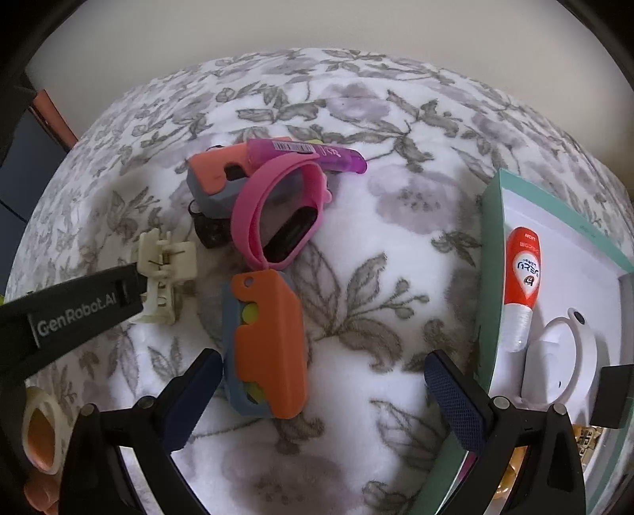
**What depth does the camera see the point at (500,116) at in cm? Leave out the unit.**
18.1

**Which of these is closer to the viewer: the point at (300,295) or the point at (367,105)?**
point at (300,295)

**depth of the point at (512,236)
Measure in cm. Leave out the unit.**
11.8

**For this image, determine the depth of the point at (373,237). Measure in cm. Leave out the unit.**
14.1

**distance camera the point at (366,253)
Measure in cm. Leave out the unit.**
13.8

